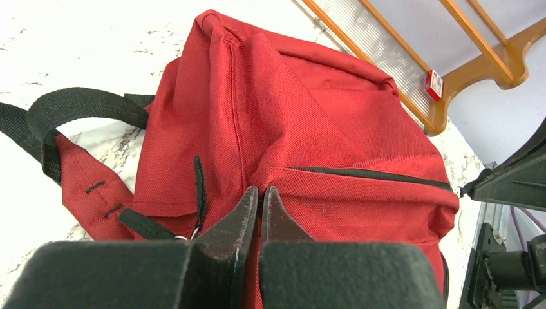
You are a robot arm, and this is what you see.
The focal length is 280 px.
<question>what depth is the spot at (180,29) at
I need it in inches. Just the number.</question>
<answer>13.1</answer>
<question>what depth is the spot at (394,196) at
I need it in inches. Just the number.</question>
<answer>7.7</answer>
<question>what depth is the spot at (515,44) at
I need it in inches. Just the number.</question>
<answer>20.4</answer>
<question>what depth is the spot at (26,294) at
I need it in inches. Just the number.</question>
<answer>1.2</answer>
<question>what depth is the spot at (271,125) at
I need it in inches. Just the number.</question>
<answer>7.0</answer>
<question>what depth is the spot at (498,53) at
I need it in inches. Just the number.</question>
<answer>20.6</answer>
